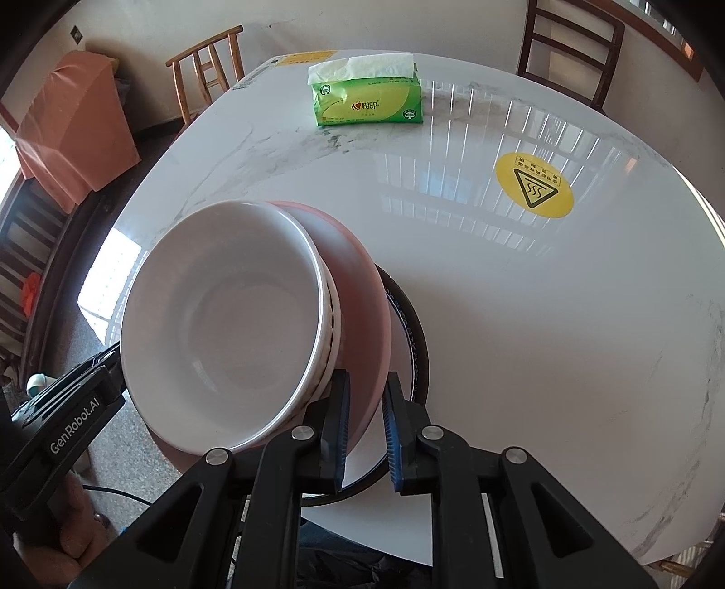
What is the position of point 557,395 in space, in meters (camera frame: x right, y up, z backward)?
(0.158, -0.070, -0.176)

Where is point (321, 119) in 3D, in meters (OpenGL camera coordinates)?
(-0.051, 0.238, -0.292)

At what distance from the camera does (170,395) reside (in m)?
0.12

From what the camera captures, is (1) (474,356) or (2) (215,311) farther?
(1) (474,356)

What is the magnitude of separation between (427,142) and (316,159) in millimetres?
131

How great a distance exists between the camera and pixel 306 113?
328mm

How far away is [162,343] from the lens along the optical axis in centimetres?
12.8

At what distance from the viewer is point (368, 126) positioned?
11.67 inches

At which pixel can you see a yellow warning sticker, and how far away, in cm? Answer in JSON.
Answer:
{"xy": [534, 191], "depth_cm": 23.7}

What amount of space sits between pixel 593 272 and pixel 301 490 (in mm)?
292

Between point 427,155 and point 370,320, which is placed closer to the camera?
point 370,320

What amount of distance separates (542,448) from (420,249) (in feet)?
0.64

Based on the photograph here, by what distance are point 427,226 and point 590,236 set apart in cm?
18.4

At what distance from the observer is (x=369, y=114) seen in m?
0.28

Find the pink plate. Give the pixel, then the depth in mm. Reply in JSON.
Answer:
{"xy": [363, 308], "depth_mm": 118}

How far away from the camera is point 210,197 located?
0.30 m

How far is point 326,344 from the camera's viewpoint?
0.10 meters

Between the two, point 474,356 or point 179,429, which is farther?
point 474,356

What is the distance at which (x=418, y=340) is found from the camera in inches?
6.82
